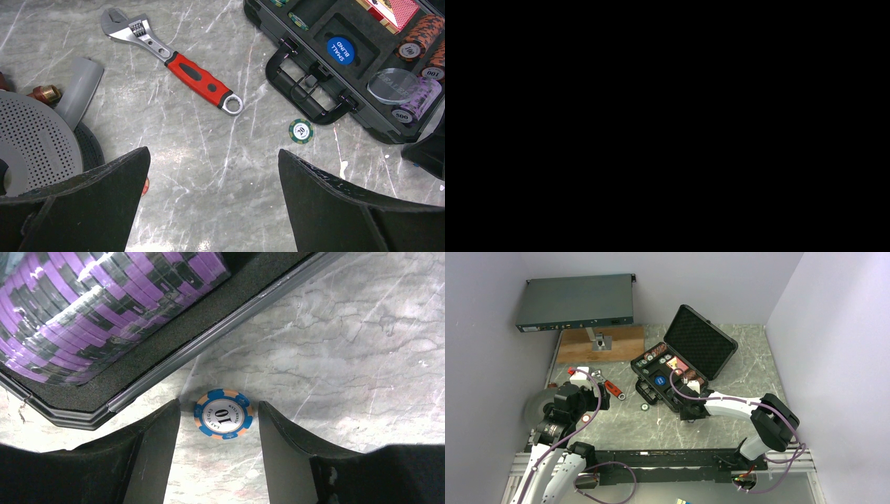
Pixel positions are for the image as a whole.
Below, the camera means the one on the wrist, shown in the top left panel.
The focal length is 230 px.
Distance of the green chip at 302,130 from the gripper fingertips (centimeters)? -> 24.7 centimeters
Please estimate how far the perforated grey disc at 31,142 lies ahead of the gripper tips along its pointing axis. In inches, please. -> 2.4 inches
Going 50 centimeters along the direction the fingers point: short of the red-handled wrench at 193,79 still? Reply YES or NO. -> NO
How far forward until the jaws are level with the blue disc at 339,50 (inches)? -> 9.3 inches
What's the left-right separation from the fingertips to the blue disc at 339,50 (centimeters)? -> right by 18.9 centimeters
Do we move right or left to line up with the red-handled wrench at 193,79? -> left
